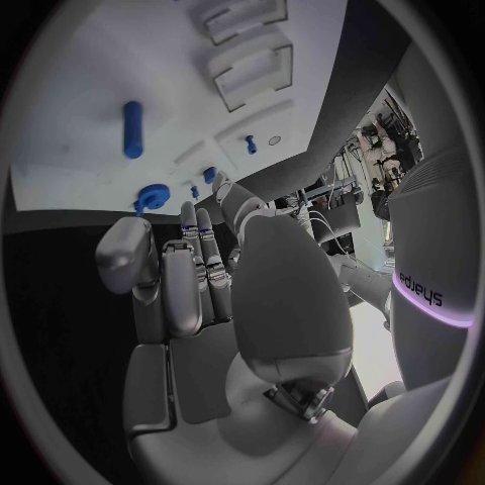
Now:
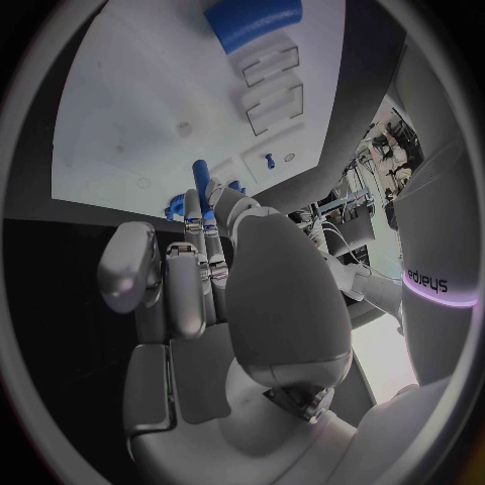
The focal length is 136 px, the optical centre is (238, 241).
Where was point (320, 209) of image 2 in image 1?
[307, 195]
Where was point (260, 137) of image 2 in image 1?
[236, 115]
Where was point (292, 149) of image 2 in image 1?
[278, 131]
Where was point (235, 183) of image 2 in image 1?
[211, 170]
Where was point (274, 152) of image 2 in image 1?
[255, 133]
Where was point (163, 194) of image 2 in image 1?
[128, 188]
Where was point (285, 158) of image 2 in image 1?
[269, 141]
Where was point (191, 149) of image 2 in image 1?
[151, 133]
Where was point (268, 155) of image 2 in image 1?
[248, 137]
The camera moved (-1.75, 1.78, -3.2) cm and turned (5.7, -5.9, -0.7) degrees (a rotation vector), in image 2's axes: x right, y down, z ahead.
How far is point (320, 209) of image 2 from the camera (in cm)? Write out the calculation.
Match in image 1: (307, 195)
Lens distortion: too large to triangulate
Depth by eye ≈ 119.5 cm
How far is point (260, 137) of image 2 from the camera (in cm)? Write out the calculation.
Match in image 1: (236, 115)
Lens distortion: too large to triangulate
Depth by eye ≈ 18.3 cm
